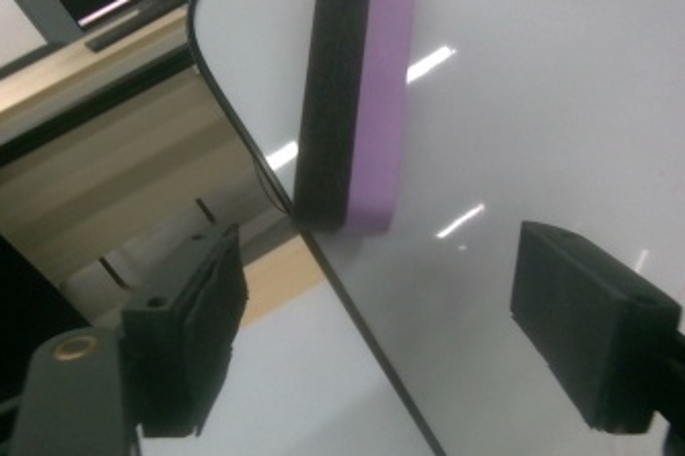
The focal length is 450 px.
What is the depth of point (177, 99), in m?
1.27
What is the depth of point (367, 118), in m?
0.13
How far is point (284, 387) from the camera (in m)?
0.33
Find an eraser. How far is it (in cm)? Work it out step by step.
Location: (352, 101)
Opposite edges: (305, 98), (401, 108)
Size in pixels = √((401 - 305)² + (108 - 98)²) = 97 px
Real size ≈ 2.9 cm
Distance from the camera = focal length × real size / size in pixels = 450 × 2.9 / 97 = 13.5 cm
